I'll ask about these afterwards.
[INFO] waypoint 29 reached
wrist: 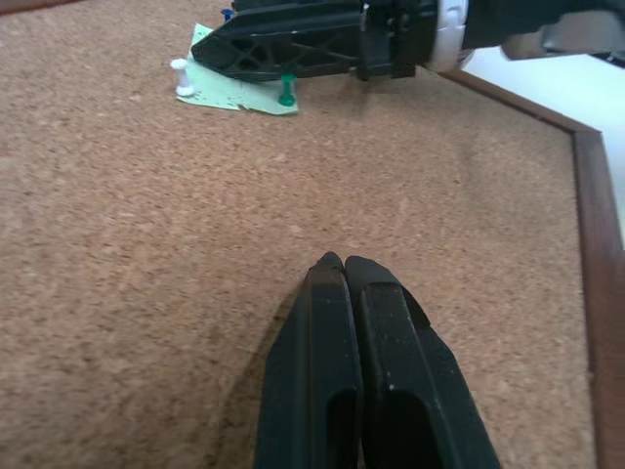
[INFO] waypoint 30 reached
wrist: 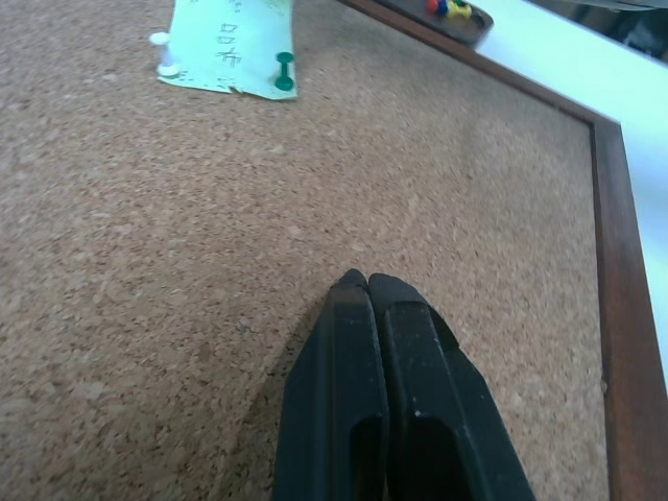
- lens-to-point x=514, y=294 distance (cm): 12.5
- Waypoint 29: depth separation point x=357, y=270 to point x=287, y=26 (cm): 5.8
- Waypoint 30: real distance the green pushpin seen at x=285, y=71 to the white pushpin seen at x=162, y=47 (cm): 4.7
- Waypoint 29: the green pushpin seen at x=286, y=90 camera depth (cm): 16.8
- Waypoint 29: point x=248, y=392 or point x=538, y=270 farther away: point x=538, y=270
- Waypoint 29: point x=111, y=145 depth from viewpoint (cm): 12.5
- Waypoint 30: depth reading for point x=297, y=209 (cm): 12.1
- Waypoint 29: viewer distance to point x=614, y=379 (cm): 10.9
